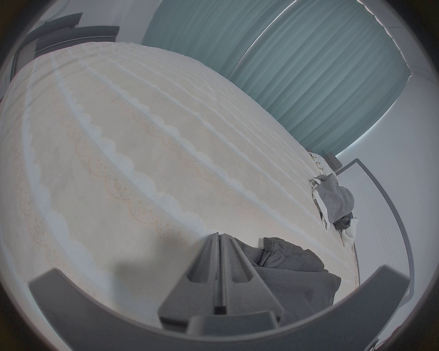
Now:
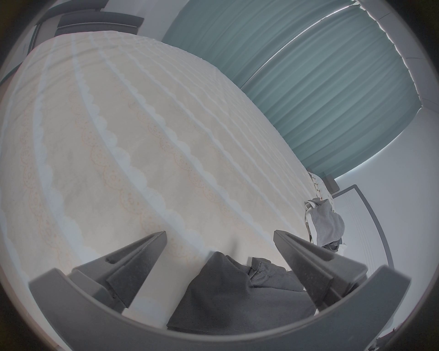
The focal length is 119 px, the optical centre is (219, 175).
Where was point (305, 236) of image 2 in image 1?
[316, 213]
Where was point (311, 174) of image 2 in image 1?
[311, 154]
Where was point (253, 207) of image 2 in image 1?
[256, 185]
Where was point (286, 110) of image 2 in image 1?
[277, 92]
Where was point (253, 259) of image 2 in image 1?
[265, 239]
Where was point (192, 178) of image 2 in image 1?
[184, 158]
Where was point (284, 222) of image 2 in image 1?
[291, 199]
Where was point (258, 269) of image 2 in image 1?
[272, 250]
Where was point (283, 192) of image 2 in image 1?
[286, 170]
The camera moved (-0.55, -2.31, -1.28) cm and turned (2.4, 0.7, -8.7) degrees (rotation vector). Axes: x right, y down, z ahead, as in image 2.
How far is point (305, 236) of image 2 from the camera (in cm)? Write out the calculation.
Same point in image 1: (316, 213)
Lens distortion: too large to triangulate
Depth by eye ~ 30.2 cm
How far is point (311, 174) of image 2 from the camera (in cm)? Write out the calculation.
Same point in image 1: (311, 154)
Lens distortion: too large to triangulate
Depth by eye ~ 110.1 cm
